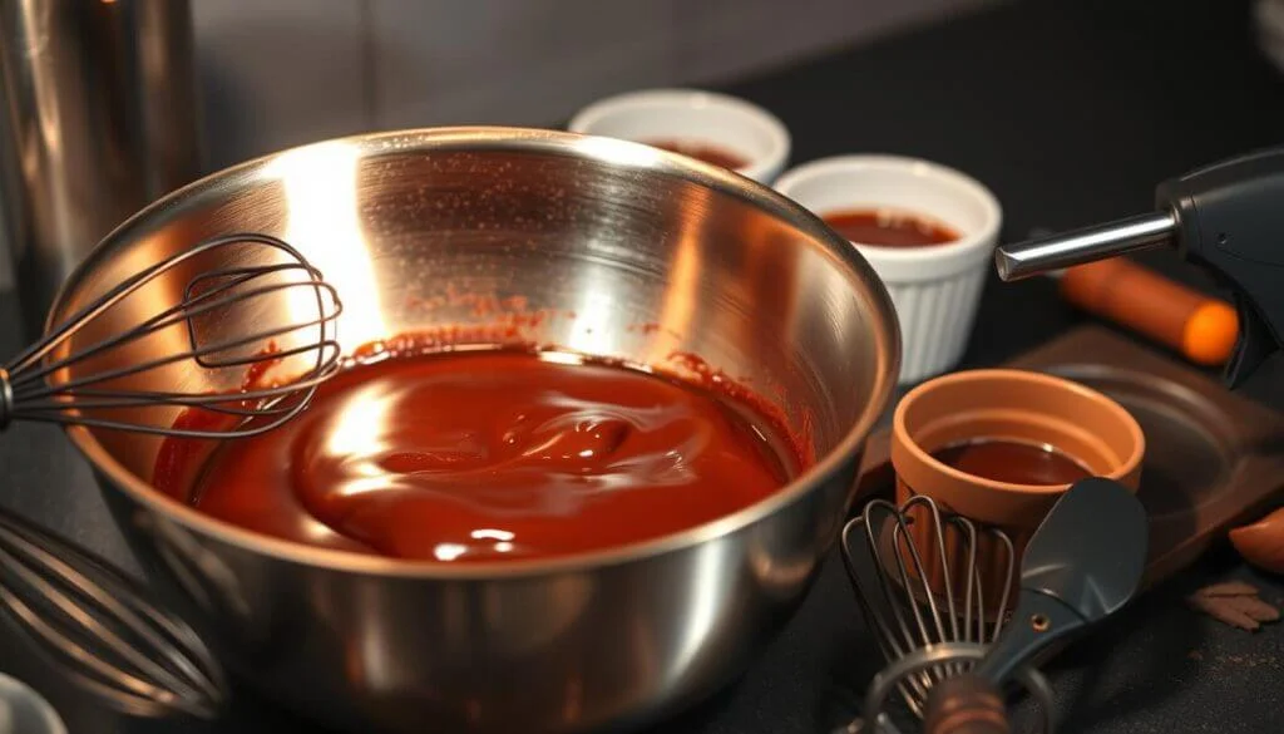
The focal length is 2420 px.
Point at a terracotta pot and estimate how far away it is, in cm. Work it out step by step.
Position in the image: (1005, 420)
Edges: (897, 494), (1125, 410)
Span in pixels = √((1125 - 897)² + (494 - 410)²) = 243 px
Actual span ≈ 7.6 cm
Distance = focal length × actual span / span in pixels = 2420 × 7.6 / 243 = 75.7 cm
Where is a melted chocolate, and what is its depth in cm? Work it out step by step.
Position in the image: (489, 459)
Edges: (156, 479), (793, 449)
Span in pixels = √((793 - 156)² + (479 - 449)²) = 638 px
Actual span ≈ 18.4 cm
Distance = focal length × actual span / span in pixels = 2420 × 18.4 / 638 = 69.8 cm
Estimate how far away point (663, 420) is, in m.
0.725
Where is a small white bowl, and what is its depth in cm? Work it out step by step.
Position in the image: (924, 269)
Edges: (858, 156), (968, 335)
Span in pixels = √((968 - 858)² + (335 - 156)²) = 210 px
Actual span ≈ 7.5 cm
Distance = focal length × actual span / span in pixels = 2420 × 7.5 / 210 = 86.4 cm
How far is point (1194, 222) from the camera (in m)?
0.719
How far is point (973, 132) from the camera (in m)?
1.052
